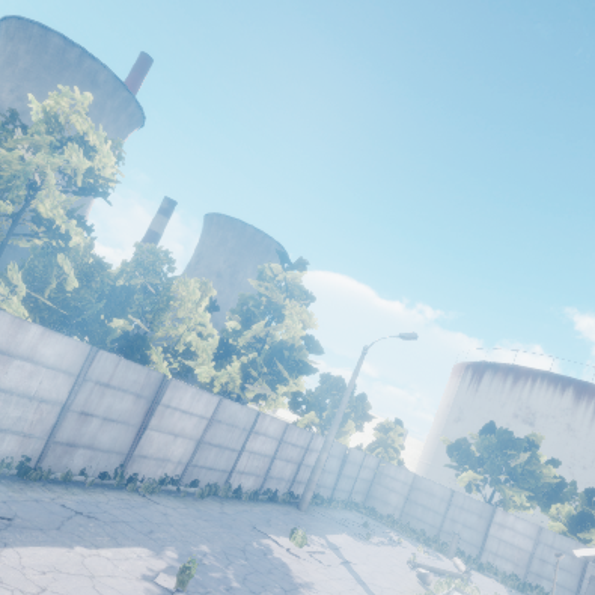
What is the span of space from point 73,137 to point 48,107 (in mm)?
1287

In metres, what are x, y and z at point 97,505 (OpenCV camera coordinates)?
(-5.25, 5.55, 12.54)

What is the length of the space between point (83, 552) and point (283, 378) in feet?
43.7

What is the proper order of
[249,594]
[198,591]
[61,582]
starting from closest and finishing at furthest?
1. [61,582]
2. [198,591]
3. [249,594]

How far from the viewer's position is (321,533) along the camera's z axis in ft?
64.3

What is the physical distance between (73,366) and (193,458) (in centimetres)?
648

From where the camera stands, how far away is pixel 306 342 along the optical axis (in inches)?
974

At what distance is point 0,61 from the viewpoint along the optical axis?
81.5 metres

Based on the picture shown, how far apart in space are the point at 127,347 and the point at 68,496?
303 inches

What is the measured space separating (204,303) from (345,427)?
16.4m

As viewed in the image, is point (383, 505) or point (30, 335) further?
point (383, 505)

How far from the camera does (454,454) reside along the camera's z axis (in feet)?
114

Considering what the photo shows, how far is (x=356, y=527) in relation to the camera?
2430 cm

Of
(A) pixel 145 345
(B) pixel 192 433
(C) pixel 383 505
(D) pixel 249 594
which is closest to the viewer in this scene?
(D) pixel 249 594

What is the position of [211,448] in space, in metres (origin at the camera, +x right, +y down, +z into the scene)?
(-3.38, 6.11, 18.94)

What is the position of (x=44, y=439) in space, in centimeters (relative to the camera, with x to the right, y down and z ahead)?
(-692, 399, 1338)

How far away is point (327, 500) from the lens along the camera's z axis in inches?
1122

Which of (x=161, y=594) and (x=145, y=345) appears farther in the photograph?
(x=145, y=345)

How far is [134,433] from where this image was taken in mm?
15808

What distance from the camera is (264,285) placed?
2558 centimetres

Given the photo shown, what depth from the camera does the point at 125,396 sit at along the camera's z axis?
15.3 meters

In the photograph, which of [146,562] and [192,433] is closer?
[146,562]

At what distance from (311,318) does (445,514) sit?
18.1 m
